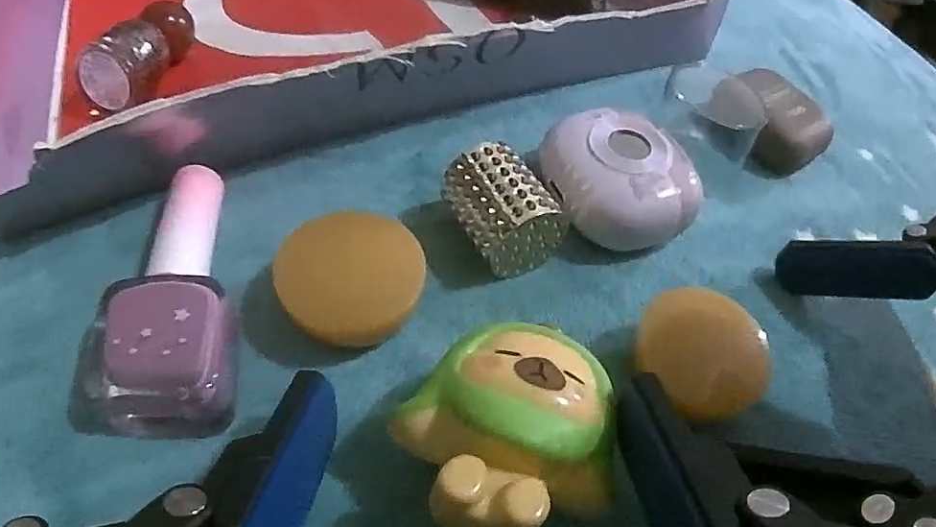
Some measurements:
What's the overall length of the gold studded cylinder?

0.038 m

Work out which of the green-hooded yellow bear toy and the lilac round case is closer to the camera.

the green-hooded yellow bear toy

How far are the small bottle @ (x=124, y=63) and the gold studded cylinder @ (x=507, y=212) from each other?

0.145 m

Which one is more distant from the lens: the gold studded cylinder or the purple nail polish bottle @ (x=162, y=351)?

the gold studded cylinder

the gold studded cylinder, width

0.025 m

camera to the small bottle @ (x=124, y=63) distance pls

0.178 m

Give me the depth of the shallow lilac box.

0.171 m

